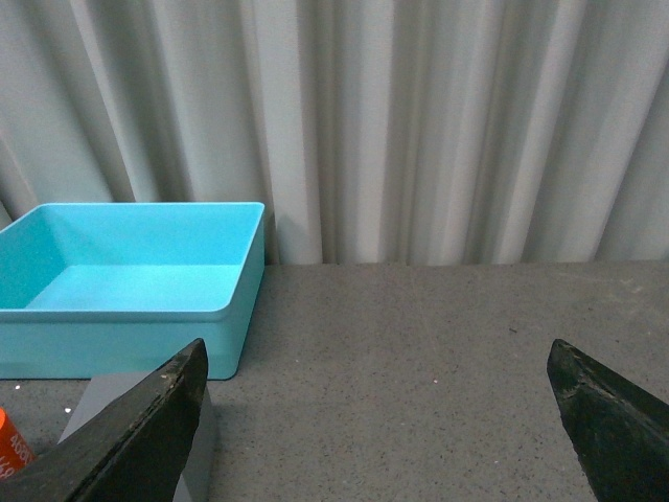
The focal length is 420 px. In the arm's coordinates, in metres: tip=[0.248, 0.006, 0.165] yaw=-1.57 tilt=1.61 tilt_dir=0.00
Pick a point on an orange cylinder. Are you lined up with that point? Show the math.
Orange cylinder: at (17, 455)
Spot straight below the gripper: below the picture
Gap right in the picture ≈ -0.260 m
Gap up in the picture ≈ 0.130 m
Picture right, in the arm's axes = (cos(yaw), sin(yaw)) = (cos(-1.57), sin(-1.57)) = (0.001, -1.000)
Picture up, in the arm's axes = (-sin(yaw), cos(yaw)) = (1.000, 0.001)
Move = gap right × picture right + gap up × picture up = -0.260 × (0.001, -1.000) + 0.130 × (1.000, 0.001) = (0.130, 0.260) m
New position = tip + move = (0.248, 0.006) + (0.130, 0.260) = (0.378, 0.266) m
Distance to move = √(0.130² + 0.260²) = 0.291 m
Lined up (within 0.02 m)? 0.291 ≥ 0.02, so no
